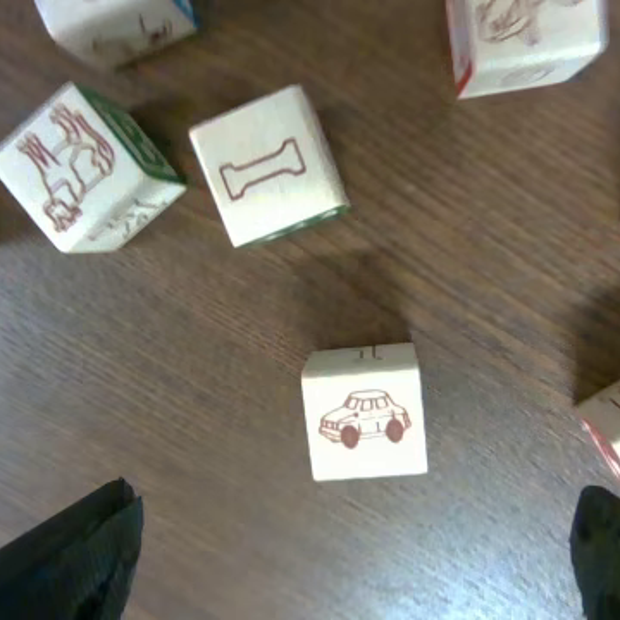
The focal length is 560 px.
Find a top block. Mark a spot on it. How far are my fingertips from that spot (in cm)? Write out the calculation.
Where the fingertips would meet: pixel (352, 513), depth ~ 9.5 cm
Top block: pixel (111, 31), depth ~ 14.7 cm
Ahead = object depth - fingertip depth = 14.7 - 9.5 = 5.2 cm
Right of the fingertips ~ -6.4 cm
Down from the fingertips ~ -10.8 cm
Straight-line distance = sqrt(ahead**2 + right**2 + down**2) = sqrt(5.2**2 + (-6.4)**2 + (-10.8)**2) = 13.6 cm
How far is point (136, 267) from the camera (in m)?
0.18
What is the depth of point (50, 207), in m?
0.14
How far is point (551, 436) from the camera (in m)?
0.18
